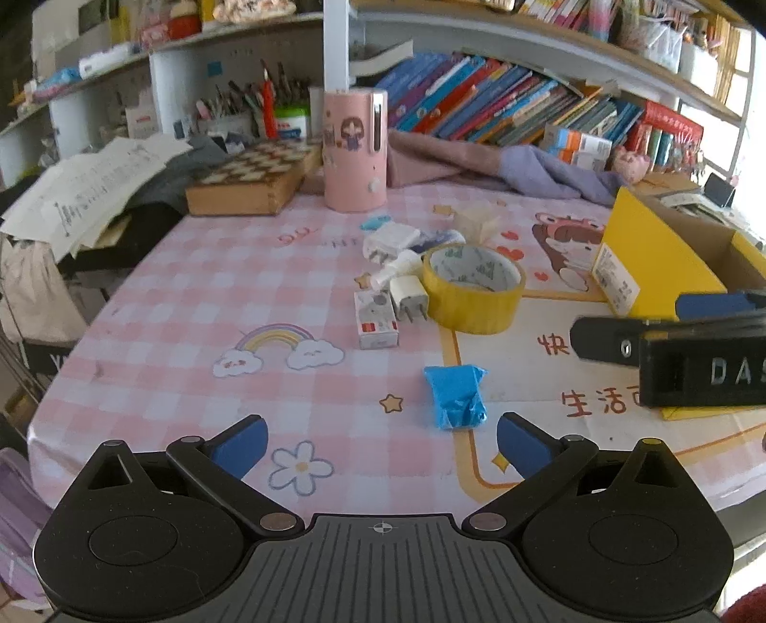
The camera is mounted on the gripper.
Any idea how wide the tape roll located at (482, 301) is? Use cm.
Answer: About 8.5 cm.
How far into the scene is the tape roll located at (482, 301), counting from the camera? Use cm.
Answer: About 28.2 cm.
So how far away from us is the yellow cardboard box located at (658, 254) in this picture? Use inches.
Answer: About 9.8 in.
